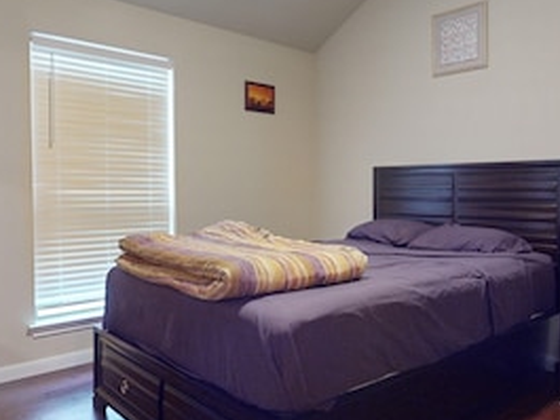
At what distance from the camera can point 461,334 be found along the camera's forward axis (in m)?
2.09

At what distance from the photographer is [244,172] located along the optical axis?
4.25 m

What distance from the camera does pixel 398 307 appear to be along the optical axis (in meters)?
1.86

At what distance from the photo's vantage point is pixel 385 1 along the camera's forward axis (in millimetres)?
3905

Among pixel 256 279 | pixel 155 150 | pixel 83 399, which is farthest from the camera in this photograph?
pixel 155 150

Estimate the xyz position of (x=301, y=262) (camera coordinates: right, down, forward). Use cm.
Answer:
(10, 19, 193)

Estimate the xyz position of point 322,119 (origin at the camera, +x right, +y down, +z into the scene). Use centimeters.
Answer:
(42, -82, 460)

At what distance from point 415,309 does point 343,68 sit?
2881 mm

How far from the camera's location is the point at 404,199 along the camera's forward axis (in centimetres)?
373

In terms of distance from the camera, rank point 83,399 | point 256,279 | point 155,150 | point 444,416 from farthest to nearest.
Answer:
point 155,150 > point 83,399 > point 444,416 > point 256,279

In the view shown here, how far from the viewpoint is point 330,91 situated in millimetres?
4477

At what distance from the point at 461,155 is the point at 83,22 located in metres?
2.58

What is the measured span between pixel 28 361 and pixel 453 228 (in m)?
2.67

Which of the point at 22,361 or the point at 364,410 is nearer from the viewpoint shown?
the point at 364,410

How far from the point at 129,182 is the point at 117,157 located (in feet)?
0.62

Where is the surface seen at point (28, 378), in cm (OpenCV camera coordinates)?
(-140, 98, 334)

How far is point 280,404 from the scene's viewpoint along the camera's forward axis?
5.12 feet

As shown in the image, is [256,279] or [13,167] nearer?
[256,279]

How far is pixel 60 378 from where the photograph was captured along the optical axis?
10.9 ft

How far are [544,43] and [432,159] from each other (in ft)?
3.55

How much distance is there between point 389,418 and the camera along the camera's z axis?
1897 mm

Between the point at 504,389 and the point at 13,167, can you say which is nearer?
the point at 504,389

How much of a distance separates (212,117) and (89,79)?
86cm
